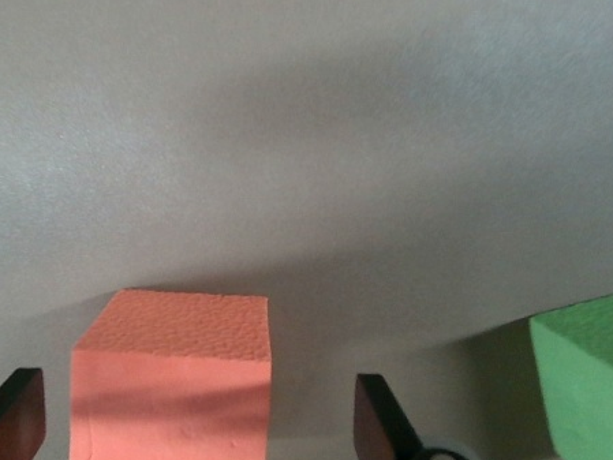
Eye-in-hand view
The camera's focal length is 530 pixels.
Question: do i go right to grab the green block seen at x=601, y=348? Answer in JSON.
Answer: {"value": true}

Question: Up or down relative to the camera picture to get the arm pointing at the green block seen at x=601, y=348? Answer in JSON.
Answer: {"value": "up"}

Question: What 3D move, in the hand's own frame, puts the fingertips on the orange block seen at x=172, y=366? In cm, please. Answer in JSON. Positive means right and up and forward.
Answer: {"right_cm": -0.7, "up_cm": 1.5, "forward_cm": -0.9}

